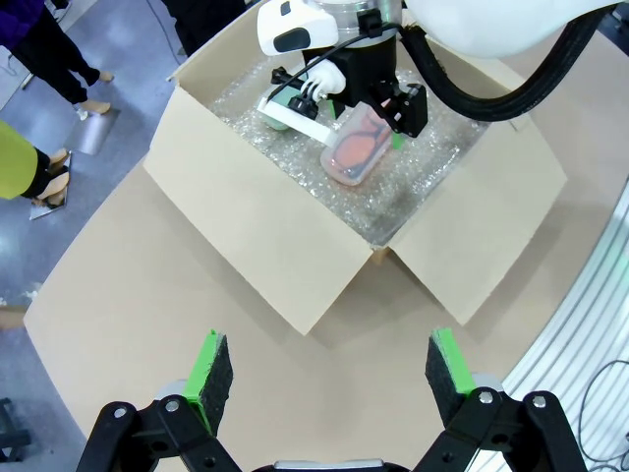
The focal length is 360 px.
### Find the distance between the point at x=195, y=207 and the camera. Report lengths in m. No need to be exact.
0.43

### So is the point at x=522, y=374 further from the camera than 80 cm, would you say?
No.

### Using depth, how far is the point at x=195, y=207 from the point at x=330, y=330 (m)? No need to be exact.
0.23

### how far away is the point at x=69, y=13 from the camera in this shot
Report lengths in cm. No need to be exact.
211

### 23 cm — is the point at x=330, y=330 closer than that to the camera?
No.

